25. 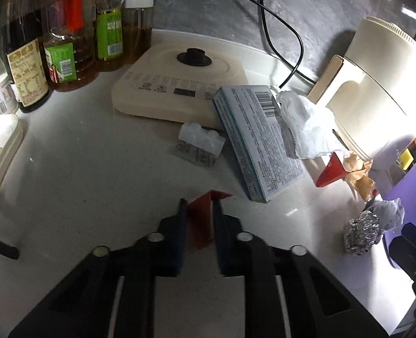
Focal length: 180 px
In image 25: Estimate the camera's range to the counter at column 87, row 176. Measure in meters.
approximately 0.13 m
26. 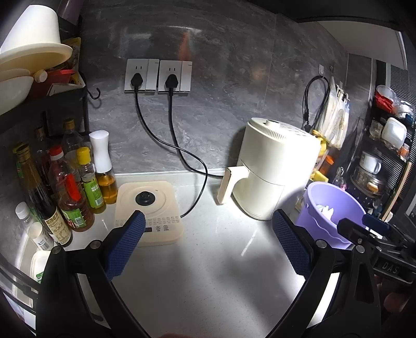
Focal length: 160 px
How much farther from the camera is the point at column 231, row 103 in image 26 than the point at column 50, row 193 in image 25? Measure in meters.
0.35 m
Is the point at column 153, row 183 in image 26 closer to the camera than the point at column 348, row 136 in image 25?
no
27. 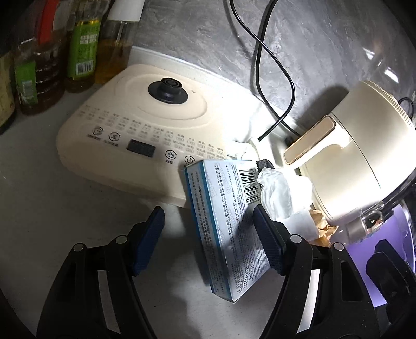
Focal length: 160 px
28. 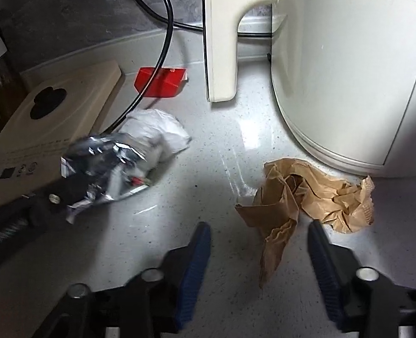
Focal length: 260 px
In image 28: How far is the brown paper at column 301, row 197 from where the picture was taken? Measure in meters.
approximately 0.15 m
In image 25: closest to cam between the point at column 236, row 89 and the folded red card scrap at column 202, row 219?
the folded red card scrap at column 202, row 219
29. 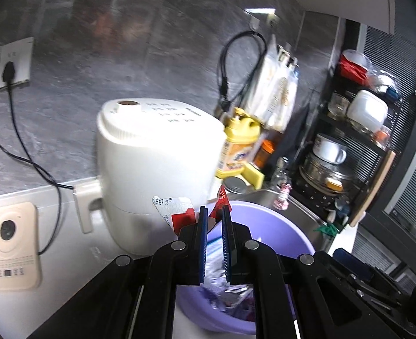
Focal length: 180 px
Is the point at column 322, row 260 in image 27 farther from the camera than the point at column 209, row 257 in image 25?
no
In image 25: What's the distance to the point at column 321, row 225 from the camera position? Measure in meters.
approximately 0.16 m
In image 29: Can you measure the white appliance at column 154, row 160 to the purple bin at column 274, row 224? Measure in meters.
approximately 0.20 m
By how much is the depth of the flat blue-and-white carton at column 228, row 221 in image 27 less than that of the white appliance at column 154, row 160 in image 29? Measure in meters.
0.11 m
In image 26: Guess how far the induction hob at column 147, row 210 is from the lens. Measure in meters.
approximately 0.38 m
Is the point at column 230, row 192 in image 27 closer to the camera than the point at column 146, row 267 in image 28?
yes
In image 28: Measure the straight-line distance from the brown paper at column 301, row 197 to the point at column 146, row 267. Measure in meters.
approximately 0.11 m
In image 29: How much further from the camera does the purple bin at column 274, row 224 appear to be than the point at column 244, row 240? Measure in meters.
approximately 0.18 m
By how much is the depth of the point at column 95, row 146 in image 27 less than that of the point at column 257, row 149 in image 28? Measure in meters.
0.10 m
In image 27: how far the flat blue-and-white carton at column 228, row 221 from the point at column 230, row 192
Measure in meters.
approximately 0.02 m
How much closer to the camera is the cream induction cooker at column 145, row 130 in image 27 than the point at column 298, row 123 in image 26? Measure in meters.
0.45 m
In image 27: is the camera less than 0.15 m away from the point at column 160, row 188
yes
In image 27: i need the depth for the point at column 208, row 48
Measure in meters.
approximately 0.22 m
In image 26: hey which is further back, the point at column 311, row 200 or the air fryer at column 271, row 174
the air fryer at column 271, row 174
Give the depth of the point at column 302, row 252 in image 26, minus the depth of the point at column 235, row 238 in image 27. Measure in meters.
-0.04 m
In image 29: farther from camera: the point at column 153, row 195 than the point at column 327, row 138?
no
